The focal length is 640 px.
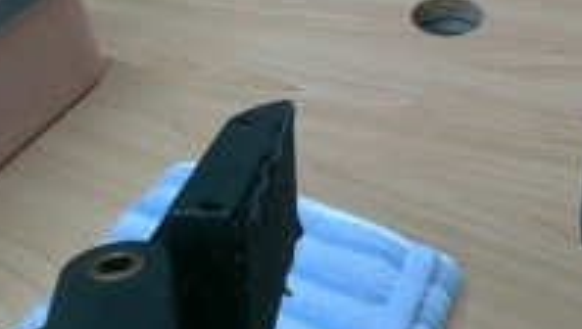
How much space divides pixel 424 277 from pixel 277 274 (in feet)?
0.60

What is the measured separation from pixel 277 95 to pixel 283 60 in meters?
0.04

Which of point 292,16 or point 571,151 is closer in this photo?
point 571,151

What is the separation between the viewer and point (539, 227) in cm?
29.0

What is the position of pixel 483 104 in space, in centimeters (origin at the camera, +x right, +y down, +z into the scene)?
(11.0, -3.4, 35.3)

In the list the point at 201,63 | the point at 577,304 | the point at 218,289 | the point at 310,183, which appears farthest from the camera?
the point at 201,63

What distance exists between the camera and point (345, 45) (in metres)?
0.41

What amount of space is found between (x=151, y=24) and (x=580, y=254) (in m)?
0.32

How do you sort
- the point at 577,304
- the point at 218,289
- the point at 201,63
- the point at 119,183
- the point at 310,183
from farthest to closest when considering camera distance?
1. the point at 201,63
2. the point at 119,183
3. the point at 310,183
4. the point at 577,304
5. the point at 218,289

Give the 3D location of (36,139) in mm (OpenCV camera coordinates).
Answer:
(-143, -15, 389)

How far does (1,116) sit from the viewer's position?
0.36 metres

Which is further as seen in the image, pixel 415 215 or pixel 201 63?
pixel 201 63

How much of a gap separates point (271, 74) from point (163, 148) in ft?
0.27

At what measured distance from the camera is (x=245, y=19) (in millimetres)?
448

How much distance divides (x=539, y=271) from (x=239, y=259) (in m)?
0.23

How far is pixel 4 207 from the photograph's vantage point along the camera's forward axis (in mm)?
356

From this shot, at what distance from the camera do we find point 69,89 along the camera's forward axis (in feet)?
1.30

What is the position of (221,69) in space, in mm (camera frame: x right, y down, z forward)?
(-42, -61, 412)

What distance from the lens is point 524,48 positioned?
1.254 ft

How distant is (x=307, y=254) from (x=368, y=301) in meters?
0.04

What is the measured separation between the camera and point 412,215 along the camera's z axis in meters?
0.31

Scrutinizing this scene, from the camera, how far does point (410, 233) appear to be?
0.985ft

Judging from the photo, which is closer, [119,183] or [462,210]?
[462,210]
